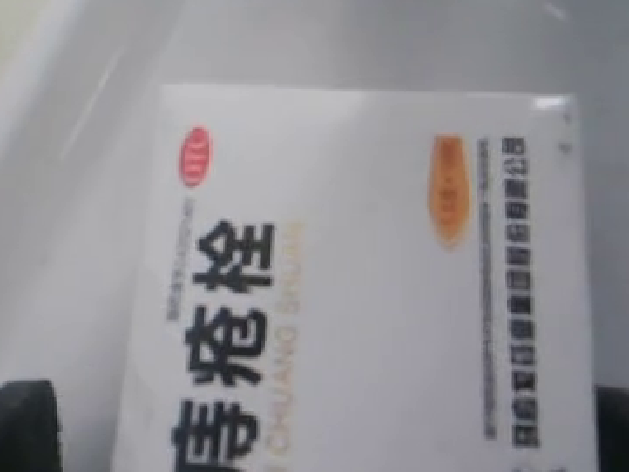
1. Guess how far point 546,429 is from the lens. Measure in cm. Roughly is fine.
approx. 9 cm
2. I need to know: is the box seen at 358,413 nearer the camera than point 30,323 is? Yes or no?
yes
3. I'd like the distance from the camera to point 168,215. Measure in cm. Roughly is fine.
approx. 10 cm
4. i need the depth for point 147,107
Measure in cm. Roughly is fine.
approx. 15 cm
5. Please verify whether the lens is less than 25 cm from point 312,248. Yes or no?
yes
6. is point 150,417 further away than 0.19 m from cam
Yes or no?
no
